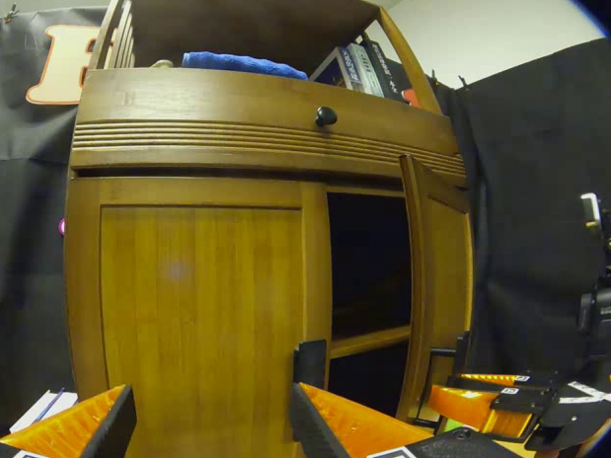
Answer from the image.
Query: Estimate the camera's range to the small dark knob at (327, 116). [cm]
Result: roughly 34.1 centimetres
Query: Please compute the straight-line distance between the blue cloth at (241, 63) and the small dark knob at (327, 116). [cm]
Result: roughly 14.0 centimetres
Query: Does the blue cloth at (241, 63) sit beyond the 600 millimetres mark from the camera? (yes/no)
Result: no
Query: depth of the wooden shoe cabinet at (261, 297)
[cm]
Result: roughly 29.4 centimetres
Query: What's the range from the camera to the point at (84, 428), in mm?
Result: roughly 74 millimetres
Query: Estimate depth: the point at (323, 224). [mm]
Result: roughly 335 millimetres
